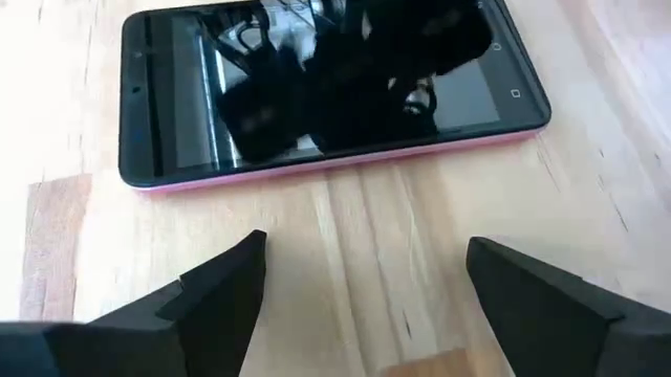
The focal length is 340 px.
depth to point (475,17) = 135 mm
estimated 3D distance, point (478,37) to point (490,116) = 36 mm
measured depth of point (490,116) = 121 mm
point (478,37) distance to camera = 132 mm
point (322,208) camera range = 116 mm
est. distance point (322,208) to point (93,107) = 94 mm
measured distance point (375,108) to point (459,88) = 33 mm
